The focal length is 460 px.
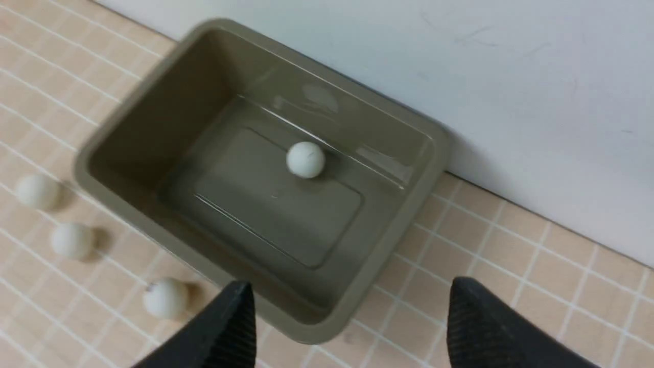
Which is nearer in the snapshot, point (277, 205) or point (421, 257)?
point (421, 257)

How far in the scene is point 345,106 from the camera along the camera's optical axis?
18.08 inches

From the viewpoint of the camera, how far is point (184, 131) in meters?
0.528

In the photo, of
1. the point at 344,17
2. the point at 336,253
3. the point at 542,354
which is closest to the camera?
the point at 542,354

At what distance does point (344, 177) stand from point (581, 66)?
10.66 inches

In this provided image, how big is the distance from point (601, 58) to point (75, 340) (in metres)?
0.522

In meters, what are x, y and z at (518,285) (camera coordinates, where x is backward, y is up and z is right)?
(-0.456, -0.092, 0.178)

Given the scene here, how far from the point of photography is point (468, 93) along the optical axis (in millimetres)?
379

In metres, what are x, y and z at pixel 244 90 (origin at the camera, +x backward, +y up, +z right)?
(-0.551, 0.121, -0.110)

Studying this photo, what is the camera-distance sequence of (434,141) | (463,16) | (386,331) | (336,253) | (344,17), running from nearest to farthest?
(463,16)
(344,17)
(434,141)
(386,331)
(336,253)

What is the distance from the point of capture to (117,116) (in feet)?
1.509

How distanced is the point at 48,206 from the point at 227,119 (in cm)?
22.6

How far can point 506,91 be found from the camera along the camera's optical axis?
0.354m

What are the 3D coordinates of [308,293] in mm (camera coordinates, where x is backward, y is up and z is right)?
(-465, -102, -29)

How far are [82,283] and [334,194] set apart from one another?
286mm

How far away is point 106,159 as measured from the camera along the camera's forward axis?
462 mm

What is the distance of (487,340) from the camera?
0.301 feet

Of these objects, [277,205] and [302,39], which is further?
[277,205]

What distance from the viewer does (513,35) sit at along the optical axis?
304 mm

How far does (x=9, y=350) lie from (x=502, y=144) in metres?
0.529

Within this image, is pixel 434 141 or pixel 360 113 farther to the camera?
pixel 360 113

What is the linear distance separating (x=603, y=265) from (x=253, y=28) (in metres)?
0.423

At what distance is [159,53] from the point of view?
0.623 m
